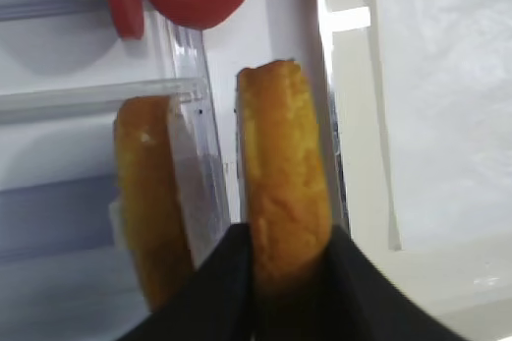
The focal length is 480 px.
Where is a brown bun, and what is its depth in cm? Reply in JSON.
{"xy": [286, 181], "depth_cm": 10.2}
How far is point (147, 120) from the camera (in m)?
0.15
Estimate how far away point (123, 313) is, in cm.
24.0
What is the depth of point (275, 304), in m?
0.10
